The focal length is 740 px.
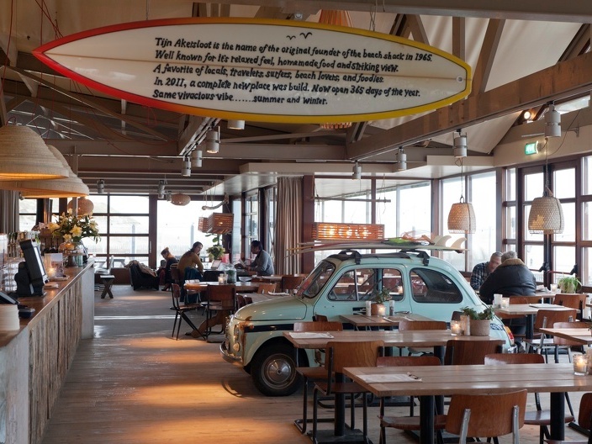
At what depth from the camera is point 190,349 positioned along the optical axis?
10.8 m

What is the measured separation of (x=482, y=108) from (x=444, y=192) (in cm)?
843

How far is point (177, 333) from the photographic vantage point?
38.8 feet

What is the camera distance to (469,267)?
48.1 ft

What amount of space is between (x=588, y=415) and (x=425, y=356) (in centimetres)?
123

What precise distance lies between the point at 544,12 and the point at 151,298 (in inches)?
619

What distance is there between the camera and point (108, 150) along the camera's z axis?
507 inches

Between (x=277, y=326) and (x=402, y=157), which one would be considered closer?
(x=277, y=326)

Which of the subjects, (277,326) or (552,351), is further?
(552,351)

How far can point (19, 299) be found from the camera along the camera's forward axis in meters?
5.78

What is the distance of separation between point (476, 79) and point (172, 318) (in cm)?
906

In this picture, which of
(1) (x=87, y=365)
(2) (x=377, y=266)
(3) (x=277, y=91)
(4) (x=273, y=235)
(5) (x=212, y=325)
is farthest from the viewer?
(4) (x=273, y=235)

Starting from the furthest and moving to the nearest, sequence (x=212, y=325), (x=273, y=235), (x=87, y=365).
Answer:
(x=273, y=235) > (x=212, y=325) > (x=87, y=365)

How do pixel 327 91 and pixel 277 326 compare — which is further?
pixel 277 326

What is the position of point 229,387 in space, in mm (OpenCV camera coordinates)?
(-732, 1833, 8227)

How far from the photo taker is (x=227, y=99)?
3.37 metres

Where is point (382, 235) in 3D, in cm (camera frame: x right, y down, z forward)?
(174, 28, 1494)

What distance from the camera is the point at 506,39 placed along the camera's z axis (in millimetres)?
9531

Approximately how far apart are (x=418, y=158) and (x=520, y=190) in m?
1.82

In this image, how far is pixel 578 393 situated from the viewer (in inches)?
316

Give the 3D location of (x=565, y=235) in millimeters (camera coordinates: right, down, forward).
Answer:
(4193, 203, 11539)

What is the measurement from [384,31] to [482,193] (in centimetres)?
566

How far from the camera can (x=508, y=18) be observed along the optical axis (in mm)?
4578
